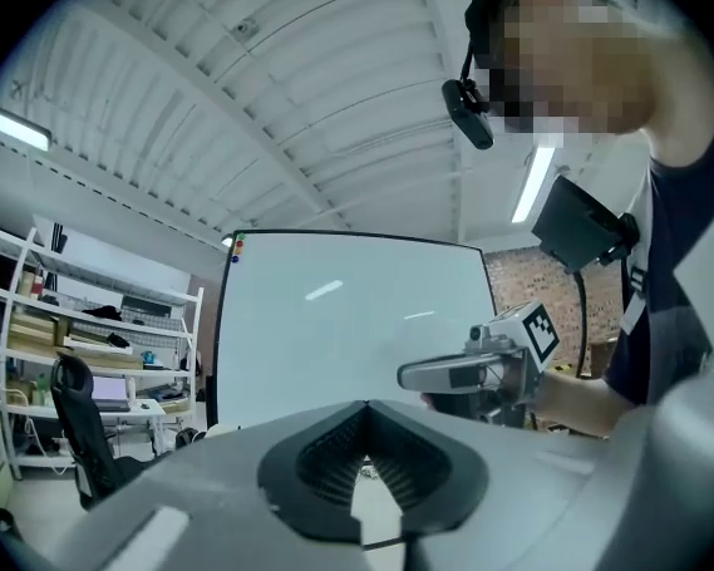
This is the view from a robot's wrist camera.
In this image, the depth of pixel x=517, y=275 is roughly 211 centimeters.
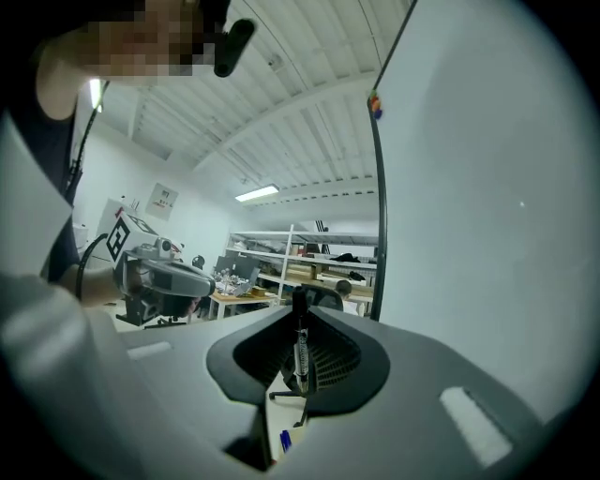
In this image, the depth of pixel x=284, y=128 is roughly 152 centimeters.
